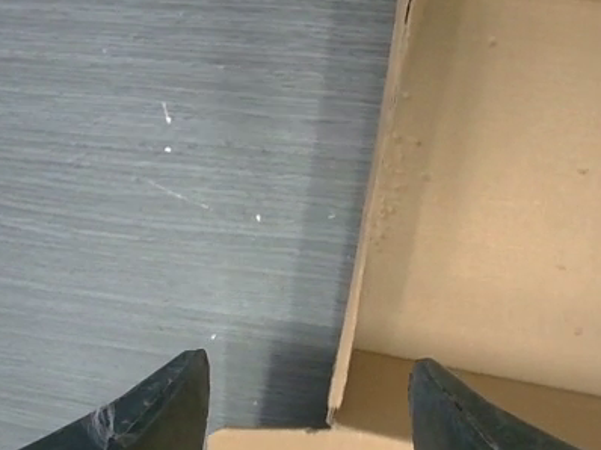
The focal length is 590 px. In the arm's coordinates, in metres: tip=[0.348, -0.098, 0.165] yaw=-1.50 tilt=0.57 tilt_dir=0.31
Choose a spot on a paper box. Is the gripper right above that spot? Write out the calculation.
Paper box: pixel (577, 228)
Spot straight below the gripper: (353, 228)
Offset right in the image ≈ 0.105 m
Offset up in the image ≈ 0.006 m
Image right, in the arm's axes = (cos(yaw), sin(yaw)) = (cos(-1.50), sin(-1.50)) = (0.071, -0.997)
Image up, in the arm's axes = (-sin(yaw), cos(yaw)) = (0.997, 0.071)
Move = offset right × image right + offset up × image up = 0.105 × (0.071, -0.997) + 0.006 × (0.997, 0.071) = (0.013, -0.104) m
New position = tip + move = (0.348, -0.098) + (0.013, -0.104) = (0.361, -0.202) m
Distance to move = √(0.013² + (-0.104)²) = 0.105 m
Lined up (within 0.02 m)? 0.105 ≥ 0.02, so no
